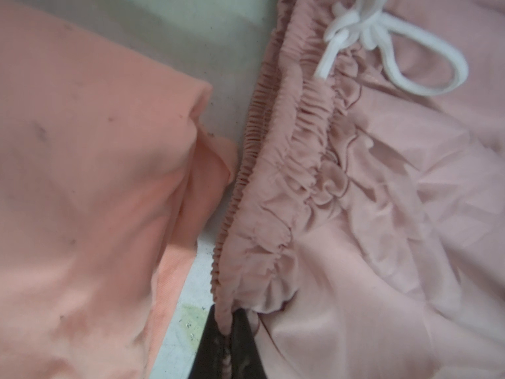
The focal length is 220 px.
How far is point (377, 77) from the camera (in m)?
0.11
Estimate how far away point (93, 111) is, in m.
0.07
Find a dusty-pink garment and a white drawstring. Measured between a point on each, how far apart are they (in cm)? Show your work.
Dusty-pink garment: at (384, 249), depth ≈ 12.0 cm
White drawstring: at (361, 23), depth ≈ 10.0 cm
Offset across the image ≈ 10.3 cm
Depth offset = 12.0 − 10.0 = 2.0 cm
Total distance = √(offset across the image² + depth offset²) = √(10.3² + 2.0²) = 10.5 cm
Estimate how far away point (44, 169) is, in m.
0.08
